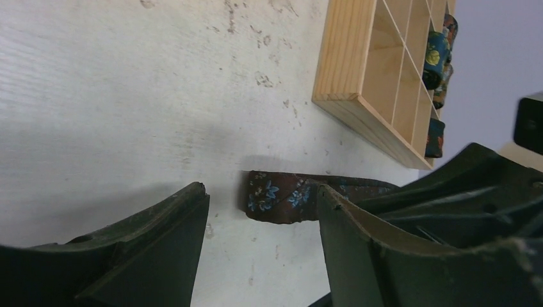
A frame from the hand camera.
Q: Which is farther from the spot the photo was taken from, point (454, 224) or point (149, 217)? Reply in plain English.
A: Checking point (454, 224) against point (149, 217), the farther from the camera turns out to be point (454, 224).
Q: How far back from the lens is point (148, 128) (inches)? Reply in plain English.
A: Point (148, 128) appears at a camera distance of 6.1 inches.
Q: Which object lies further away from the lens, point (113, 78) or point (496, 131)? Reply in plain English.
A: Between point (113, 78) and point (496, 131), the greater distance from the camera belongs to point (496, 131).
Q: Which one is closer up, point (133, 75) or point (476, 121)? Reply in plain English.
A: When point (133, 75) and point (476, 121) are compared by distance to the camera, the closer is point (133, 75).
